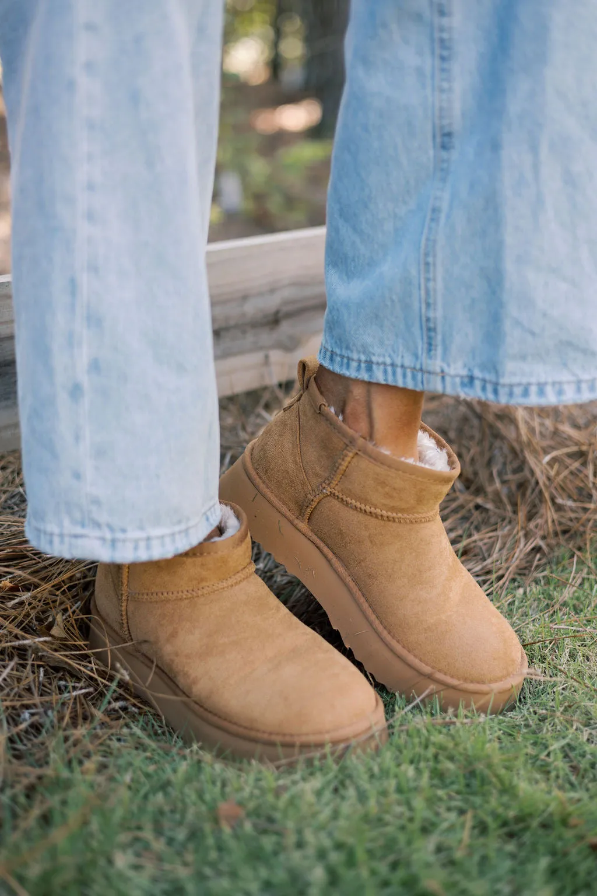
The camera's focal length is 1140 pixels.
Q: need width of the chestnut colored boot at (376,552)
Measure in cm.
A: 12.2 centimetres
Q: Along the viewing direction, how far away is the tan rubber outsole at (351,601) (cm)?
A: 73.4 centimetres
